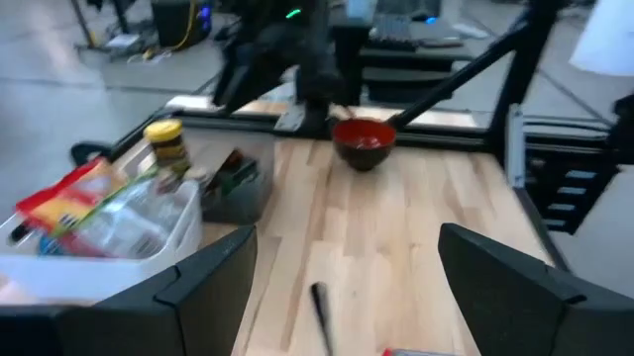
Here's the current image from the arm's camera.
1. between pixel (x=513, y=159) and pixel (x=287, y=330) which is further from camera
pixel (x=513, y=159)
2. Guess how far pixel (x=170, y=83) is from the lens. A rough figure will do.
3525 mm
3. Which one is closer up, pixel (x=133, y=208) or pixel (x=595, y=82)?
pixel (x=133, y=208)
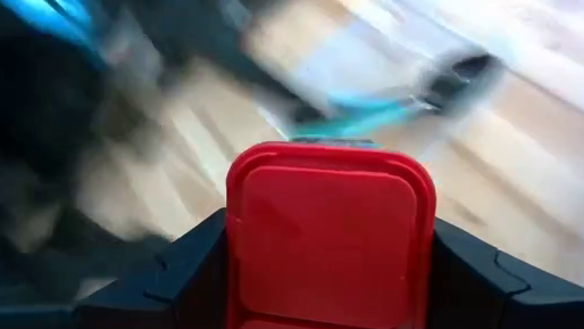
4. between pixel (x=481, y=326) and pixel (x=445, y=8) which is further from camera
pixel (x=445, y=8)
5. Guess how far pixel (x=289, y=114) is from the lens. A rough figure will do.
425 mm
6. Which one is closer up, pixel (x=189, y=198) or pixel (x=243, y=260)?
pixel (x=243, y=260)
